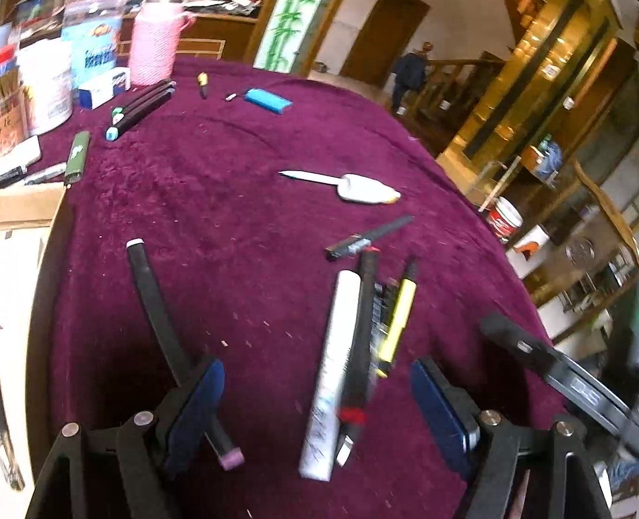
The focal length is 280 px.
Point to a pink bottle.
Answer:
(152,44)

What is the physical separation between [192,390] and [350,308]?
12.3 cm

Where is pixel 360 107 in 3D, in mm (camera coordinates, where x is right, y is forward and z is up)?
(88, 549, 331)

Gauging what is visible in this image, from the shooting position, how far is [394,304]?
8.37 inches

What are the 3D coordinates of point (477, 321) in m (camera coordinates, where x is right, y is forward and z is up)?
(0.160, 0.250, -0.060)

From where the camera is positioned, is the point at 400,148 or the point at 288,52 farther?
the point at 288,52

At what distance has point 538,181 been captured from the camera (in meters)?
1.85

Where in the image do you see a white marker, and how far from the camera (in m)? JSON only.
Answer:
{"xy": [334, 367], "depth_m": 0.153}

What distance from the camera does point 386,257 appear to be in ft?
0.83

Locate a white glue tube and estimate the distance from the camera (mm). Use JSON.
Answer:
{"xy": [355, 188], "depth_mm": 270}

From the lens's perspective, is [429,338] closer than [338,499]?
No

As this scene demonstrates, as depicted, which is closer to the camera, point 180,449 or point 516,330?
point 180,449

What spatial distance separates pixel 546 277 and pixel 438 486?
2.845ft

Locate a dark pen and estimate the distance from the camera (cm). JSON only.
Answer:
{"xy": [364, 239], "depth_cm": 24.4}

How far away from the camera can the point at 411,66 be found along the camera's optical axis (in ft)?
7.94

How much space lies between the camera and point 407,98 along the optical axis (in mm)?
2897

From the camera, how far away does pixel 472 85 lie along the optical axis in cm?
267.1

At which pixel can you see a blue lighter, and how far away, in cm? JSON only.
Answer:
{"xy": [268, 100], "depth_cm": 37.1}

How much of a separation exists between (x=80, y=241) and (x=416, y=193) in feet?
1.27

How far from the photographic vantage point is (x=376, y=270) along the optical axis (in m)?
0.22

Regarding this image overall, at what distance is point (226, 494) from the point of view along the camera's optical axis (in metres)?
0.10

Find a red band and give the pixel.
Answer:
(353,415)

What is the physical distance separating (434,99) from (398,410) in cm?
360.2
